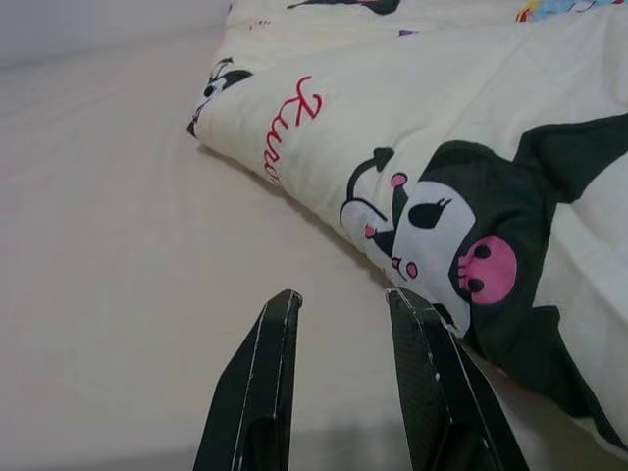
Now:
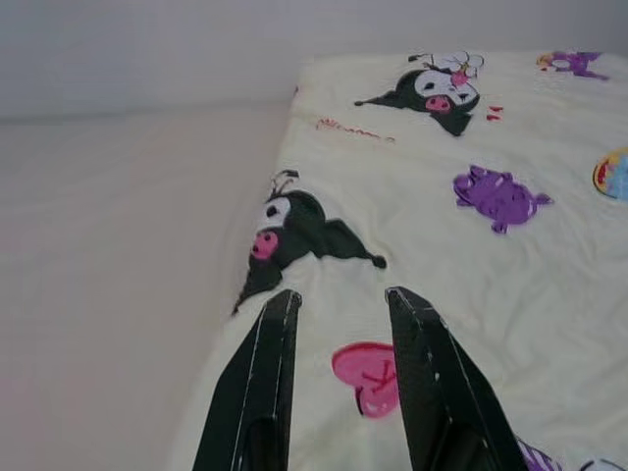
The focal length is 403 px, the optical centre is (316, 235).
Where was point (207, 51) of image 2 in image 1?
out of view
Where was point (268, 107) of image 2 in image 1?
[206, 32]
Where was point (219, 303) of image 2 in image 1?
[165, 182]
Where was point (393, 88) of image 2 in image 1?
out of view
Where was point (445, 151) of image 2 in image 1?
[376, 25]
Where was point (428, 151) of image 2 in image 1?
[359, 28]
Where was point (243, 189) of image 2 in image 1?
[185, 97]
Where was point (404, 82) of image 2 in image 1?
out of view
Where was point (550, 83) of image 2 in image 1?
out of view
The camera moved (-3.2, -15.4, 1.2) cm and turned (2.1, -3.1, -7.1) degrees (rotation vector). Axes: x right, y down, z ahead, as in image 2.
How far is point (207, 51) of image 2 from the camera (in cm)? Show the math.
Match in image 1: out of view, so can't triangulate
Depth ≈ 85.6 cm
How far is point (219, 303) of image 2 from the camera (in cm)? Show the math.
Match in image 1: (165, 182)
Lens distortion: small
Corrected for the turn = (165, 182) rotated by (-2.1, 3.1, 7.1) degrees = (197, 181)
Parallax in y = 181 - 303 = -122 px
Pixels from centre = 181 - 235 = -54 px
Depth = (focal length · move down - pixels from centre · move ahead) / parallax = (403 · (-15.4) - (-54) · 1.2) / (-122) = (-6206.2 - (-64.8)) / (-122) = -6141.4 / (-122) = 50.3 cm
